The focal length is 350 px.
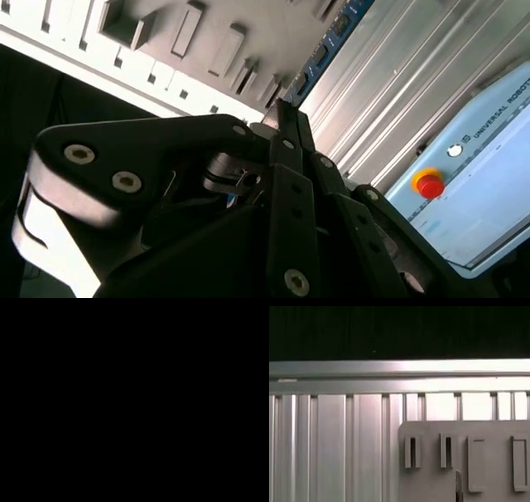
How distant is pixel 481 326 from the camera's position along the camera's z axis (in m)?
1.174

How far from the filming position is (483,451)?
35.3 centimetres

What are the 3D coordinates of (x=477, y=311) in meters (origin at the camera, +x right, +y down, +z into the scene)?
(0.263, -0.310, 1.184)

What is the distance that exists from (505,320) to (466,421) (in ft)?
2.949

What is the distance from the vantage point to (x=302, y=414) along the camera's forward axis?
0.396 metres

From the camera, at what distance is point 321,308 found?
4.070 ft

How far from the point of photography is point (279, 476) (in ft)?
1.275

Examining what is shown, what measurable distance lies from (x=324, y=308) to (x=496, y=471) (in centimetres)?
102.6

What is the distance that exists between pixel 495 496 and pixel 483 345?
2.886 feet

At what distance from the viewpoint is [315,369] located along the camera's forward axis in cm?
40.1

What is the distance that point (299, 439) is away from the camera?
0.392m

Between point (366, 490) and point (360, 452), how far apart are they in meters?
0.041

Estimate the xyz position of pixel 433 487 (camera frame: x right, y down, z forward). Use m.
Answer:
(0.036, 0.088, 0.362)

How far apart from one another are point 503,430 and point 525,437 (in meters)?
0.026

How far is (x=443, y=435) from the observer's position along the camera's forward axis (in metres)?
0.356

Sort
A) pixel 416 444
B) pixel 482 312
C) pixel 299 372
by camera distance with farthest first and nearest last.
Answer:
pixel 482 312 > pixel 299 372 > pixel 416 444

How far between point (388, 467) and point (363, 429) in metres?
0.050

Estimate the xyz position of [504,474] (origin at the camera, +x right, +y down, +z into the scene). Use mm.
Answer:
(111, 75, 355)

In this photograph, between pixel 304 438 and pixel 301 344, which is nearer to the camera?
pixel 304 438

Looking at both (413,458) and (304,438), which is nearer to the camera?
(413,458)

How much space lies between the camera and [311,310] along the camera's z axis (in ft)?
4.078

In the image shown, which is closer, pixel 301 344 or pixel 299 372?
pixel 299 372

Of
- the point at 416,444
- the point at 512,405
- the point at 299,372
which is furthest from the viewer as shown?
the point at 299,372
